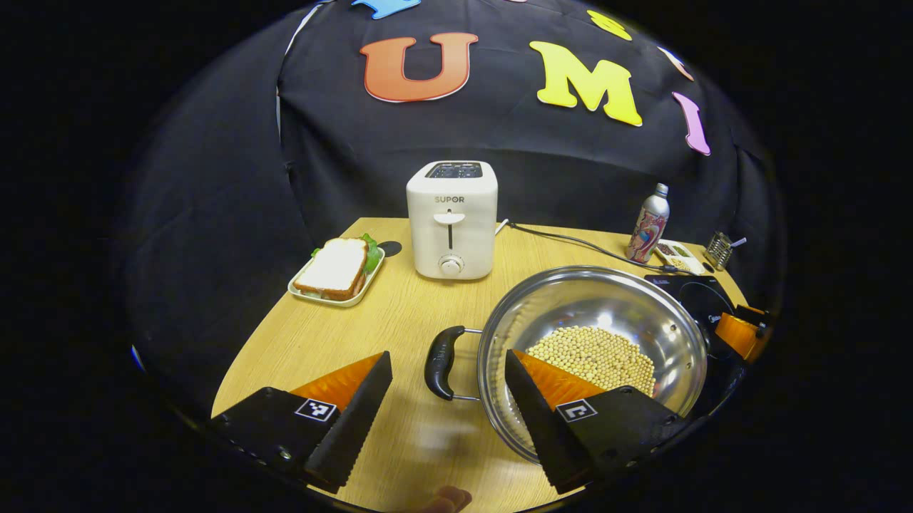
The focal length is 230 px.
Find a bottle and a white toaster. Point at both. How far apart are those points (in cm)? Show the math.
Bottle: at (638, 250), depth ≈ 34.8 cm
White toaster: at (451, 189), depth ≈ 25.1 cm
Difference across the image ≈ 37.7 cm
Depth difference = 34.8 − 25.1 = 9.7 cm
Total distance = √(difference across the image² + depth difference²) = √(37.7² + 9.7²) = 38.9 cm
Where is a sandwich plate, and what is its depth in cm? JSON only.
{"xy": [296, 293], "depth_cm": 27.9}
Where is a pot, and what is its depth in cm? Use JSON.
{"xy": [568, 296], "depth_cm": 23.9}
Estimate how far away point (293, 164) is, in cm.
47.0
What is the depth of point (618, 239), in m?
0.440
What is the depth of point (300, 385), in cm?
17.1
